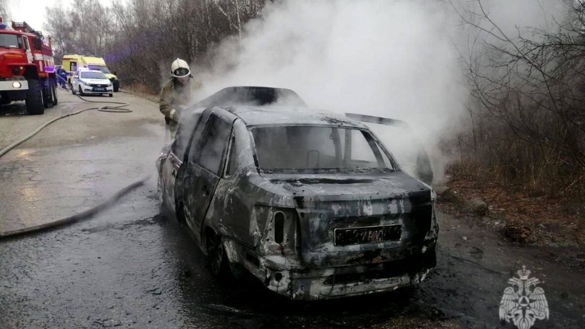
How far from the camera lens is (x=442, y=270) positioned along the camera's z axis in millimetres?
3941

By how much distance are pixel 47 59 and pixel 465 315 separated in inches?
727

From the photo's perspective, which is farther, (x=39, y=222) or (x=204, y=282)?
(x=39, y=222)

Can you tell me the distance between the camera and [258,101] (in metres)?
6.02

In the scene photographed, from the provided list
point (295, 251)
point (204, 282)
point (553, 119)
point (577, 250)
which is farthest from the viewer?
point (553, 119)

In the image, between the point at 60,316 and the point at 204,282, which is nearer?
the point at 60,316

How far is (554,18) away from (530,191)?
226cm

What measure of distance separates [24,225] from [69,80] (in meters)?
30.7

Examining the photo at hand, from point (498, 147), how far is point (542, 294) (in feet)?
11.2

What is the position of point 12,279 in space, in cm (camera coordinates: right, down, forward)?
(-229, 95, 356)

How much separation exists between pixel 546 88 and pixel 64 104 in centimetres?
1905

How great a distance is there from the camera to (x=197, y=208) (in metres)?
3.74

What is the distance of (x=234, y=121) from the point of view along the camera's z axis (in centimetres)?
373

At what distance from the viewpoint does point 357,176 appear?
11.1ft

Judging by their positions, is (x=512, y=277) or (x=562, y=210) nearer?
(x=512, y=277)

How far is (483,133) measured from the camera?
6.78 m

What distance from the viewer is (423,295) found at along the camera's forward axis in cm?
343

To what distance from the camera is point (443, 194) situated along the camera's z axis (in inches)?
251

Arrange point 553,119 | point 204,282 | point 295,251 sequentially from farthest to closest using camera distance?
point 553,119 → point 204,282 → point 295,251

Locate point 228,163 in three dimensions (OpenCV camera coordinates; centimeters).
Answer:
(-51, -1, 346)

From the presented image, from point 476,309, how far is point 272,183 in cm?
179

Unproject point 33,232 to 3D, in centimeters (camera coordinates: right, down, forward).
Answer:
(-273, 72, 458)

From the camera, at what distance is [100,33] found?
60812 mm
